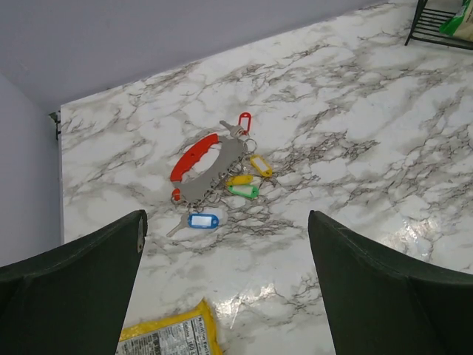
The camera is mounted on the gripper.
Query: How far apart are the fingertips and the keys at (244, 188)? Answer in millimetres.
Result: 321
